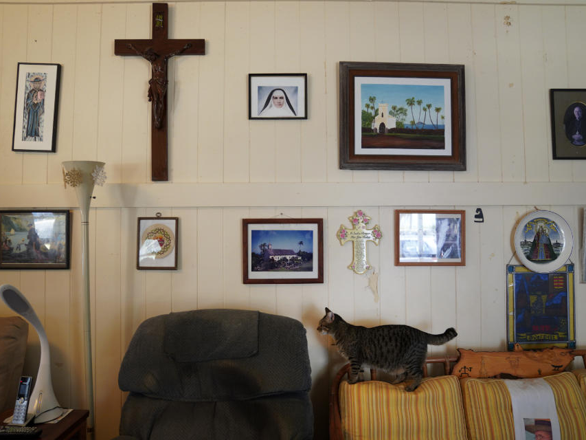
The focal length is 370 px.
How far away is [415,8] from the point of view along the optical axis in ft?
6.82

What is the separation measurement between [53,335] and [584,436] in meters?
2.71

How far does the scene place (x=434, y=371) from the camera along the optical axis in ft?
6.62

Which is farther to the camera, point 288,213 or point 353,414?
point 288,213

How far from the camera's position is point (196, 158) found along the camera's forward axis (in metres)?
2.04

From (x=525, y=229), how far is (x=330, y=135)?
121 centimetres

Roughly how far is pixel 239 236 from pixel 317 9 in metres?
1.35

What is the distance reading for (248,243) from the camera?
2.01 meters

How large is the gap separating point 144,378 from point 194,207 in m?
0.88

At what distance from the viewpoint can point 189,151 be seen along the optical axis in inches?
80.5

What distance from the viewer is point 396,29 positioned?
2070mm

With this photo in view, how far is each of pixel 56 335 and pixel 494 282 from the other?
2.45 metres

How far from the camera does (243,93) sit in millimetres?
2055

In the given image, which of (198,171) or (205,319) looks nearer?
(205,319)

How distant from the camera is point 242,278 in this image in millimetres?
2014

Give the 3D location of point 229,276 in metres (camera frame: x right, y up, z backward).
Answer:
(-0.35, -0.31, -2.02)

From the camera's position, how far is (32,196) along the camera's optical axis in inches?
79.0

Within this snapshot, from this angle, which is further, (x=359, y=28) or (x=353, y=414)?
(x=359, y=28)

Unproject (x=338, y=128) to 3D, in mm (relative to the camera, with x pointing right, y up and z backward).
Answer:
(255, 515, -2051)

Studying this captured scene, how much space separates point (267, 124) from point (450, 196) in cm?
110

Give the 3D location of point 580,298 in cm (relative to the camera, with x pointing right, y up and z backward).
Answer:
(163, -44, -206)
